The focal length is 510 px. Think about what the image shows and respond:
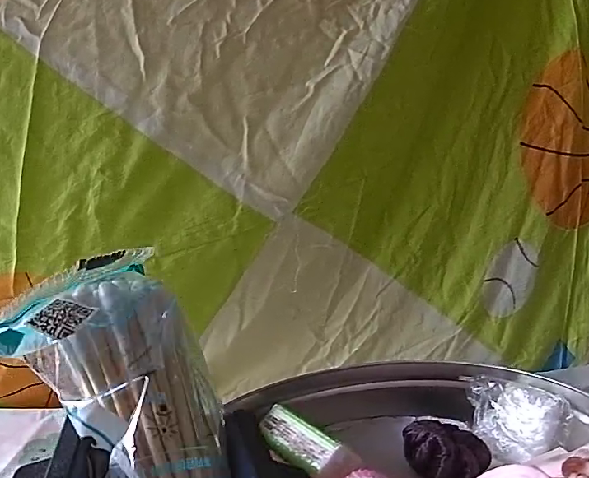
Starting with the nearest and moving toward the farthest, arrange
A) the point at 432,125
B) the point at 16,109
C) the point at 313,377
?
1. the point at 313,377
2. the point at 16,109
3. the point at 432,125

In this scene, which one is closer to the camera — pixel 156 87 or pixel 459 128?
pixel 156 87

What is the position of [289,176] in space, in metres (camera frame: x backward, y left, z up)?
(-0.405, 0.003, 0.050)

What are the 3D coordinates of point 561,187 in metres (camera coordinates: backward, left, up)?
(-0.434, -0.258, 0.053)

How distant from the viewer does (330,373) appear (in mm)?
349

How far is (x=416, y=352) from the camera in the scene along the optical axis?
1.496 ft

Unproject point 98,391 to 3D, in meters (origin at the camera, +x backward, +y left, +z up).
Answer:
(-0.098, 0.041, -0.032)

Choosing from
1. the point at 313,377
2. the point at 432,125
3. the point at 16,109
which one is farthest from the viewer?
the point at 432,125

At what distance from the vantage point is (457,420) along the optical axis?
34.3cm

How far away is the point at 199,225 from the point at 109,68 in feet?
0.496

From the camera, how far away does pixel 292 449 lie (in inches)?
11.12

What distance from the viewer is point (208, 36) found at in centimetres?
38.3

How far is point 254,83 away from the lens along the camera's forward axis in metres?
0.394

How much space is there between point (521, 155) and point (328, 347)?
25.5 cm

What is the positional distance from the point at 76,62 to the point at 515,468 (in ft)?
1.377

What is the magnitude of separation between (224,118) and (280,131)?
0.046 metres

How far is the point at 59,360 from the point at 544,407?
0.969ft

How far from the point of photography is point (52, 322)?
101 mm

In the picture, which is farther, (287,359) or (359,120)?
(287,359)

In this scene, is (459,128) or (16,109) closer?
(16,109)

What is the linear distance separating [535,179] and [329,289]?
223 millimetres

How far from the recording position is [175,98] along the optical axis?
38.6cm

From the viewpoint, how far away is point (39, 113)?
1.238 feet
